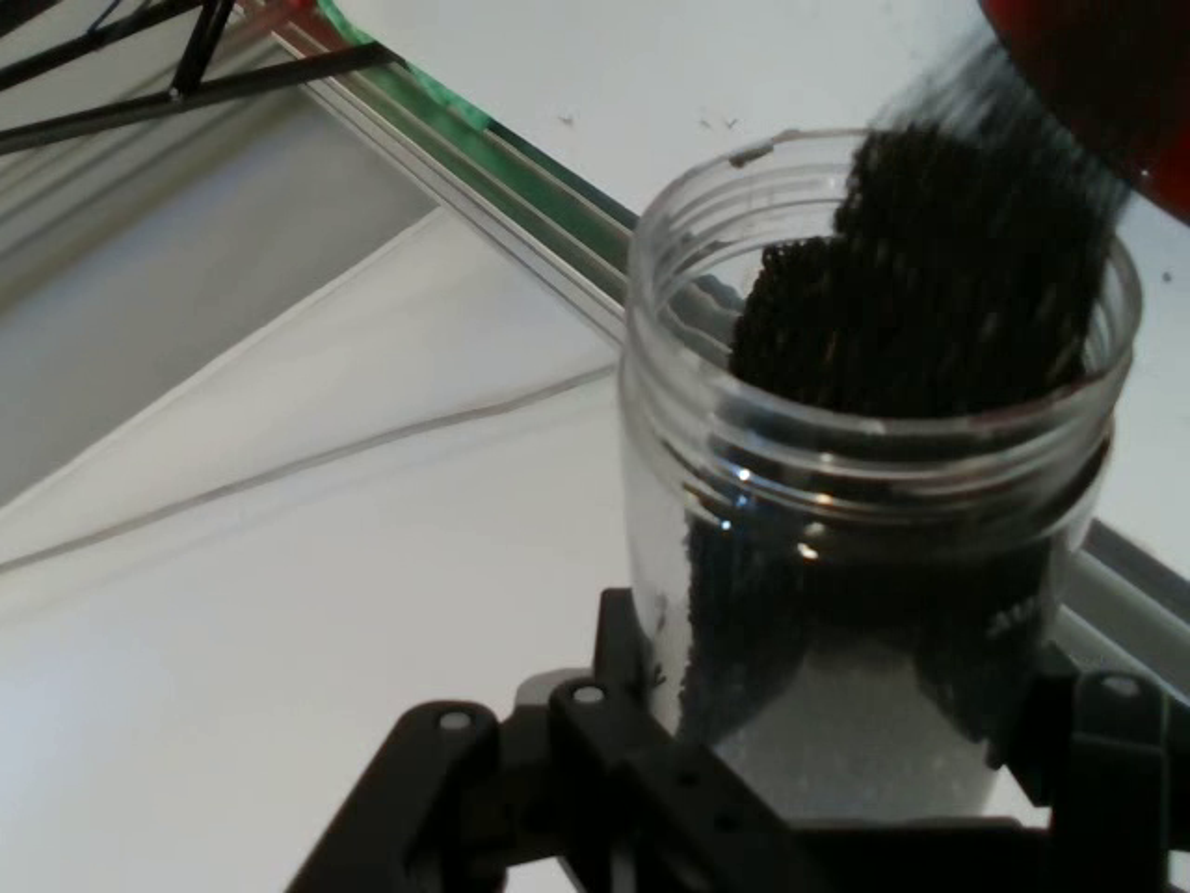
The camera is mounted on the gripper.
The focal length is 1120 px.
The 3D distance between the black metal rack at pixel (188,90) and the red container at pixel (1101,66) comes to 717 millimeters.
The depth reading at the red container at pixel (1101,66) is 218 millimeters.
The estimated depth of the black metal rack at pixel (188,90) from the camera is 798 millimeters.
